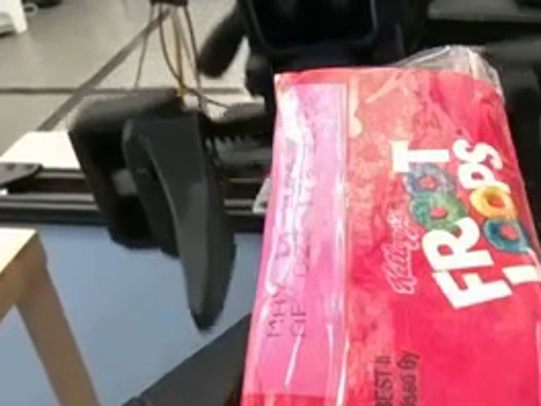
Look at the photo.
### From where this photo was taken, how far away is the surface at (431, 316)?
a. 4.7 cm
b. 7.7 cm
b.

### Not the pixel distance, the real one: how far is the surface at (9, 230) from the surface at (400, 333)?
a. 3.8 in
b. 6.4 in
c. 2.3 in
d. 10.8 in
d.

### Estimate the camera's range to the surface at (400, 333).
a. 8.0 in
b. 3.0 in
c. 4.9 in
b.

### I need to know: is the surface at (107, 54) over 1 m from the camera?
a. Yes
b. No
a.

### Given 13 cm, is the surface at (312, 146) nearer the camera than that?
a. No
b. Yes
b.

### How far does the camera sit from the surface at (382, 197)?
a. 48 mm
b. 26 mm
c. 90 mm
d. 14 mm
c.

